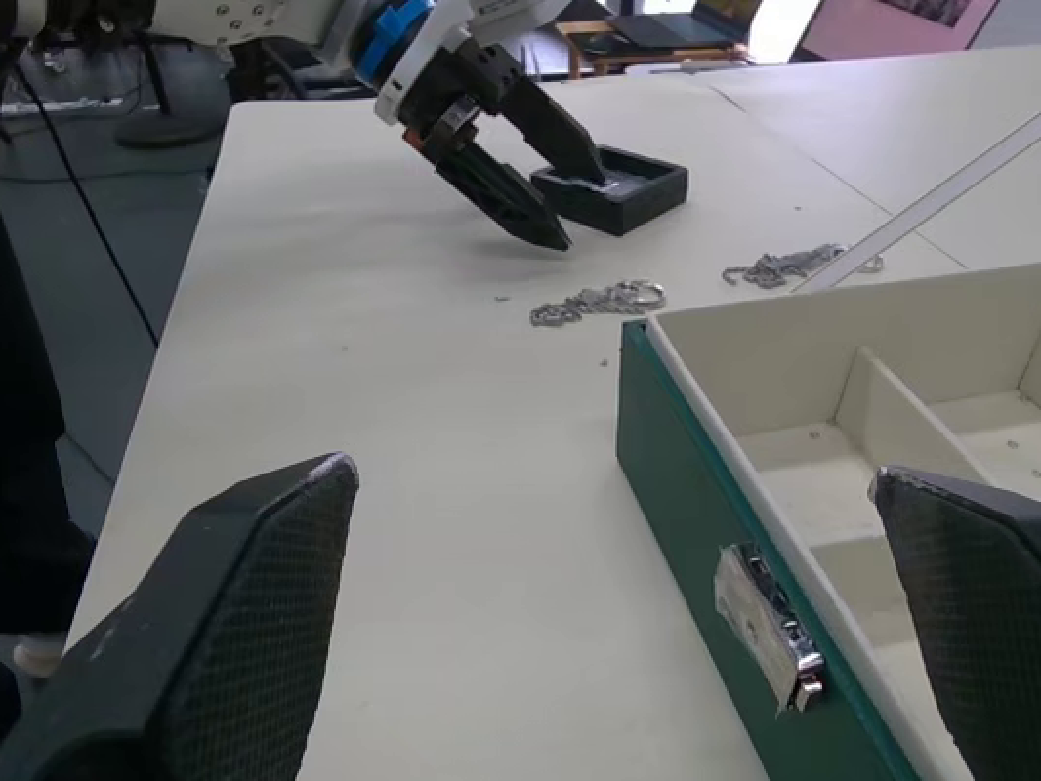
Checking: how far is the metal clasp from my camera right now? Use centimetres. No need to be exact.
It's roughly 16 centimetres from the lens.
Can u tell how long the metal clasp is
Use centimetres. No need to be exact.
Looks like 4 centimetres.
